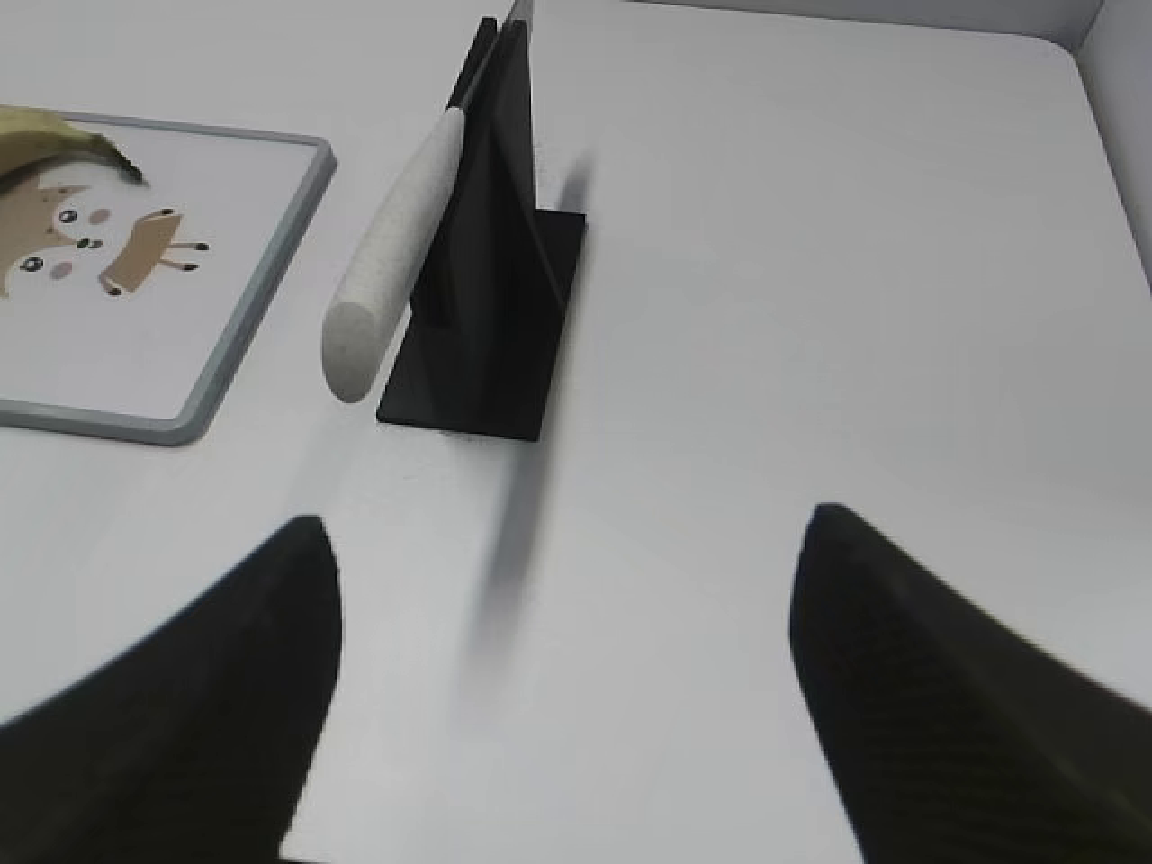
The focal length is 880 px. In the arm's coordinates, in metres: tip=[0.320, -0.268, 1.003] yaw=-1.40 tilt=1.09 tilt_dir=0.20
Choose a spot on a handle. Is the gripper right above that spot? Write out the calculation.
Handle: pixel (393, 243)
Where the gripper would land: below the image
Gap right in the image ≈ -0.060 m
Gap up in the image ≈ 0.166 m
Image right, in the arm's axes = (cos(yaw), sin(yaw)) = (cos(-1.40), sin(-1.40)) = (0.170, -0.985)
Image up, in the arm's axes = (-sin(yaw), cos(yaw)) = (0.985, 0.170)
Move = gap right * image right + gap up * image up = -0.060 * (0.170, -0.985) + 0.166 * (0.985, 0.170) = (0.153, 0.087) m
New position = tip + move = (0.320, -0.268) + (0.153, 0.087) = (0.473, -0.181) m
Distance to move = sqrt(0.153^2 + 0.087^2) = 0.176 m
Lined up (within 0.02 m)? 0.176 >= 0.02, so no
